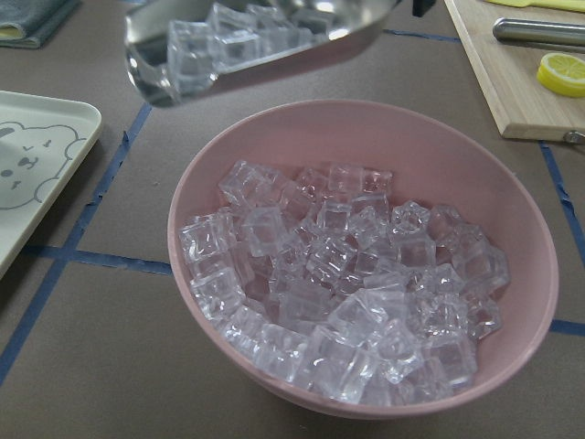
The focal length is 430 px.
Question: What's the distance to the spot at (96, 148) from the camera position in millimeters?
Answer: 382 millimetres

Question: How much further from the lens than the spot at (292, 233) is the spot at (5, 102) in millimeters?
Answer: 145 millimetres

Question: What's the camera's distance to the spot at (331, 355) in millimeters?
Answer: 198 millimetres

